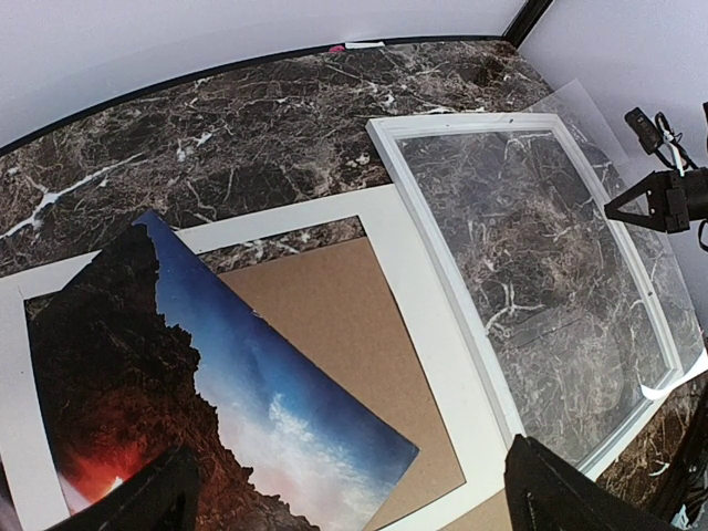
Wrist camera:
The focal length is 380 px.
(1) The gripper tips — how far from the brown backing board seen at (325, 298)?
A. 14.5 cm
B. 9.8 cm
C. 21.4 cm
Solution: C.
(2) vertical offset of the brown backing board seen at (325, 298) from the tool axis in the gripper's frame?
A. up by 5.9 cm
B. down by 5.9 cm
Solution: B.
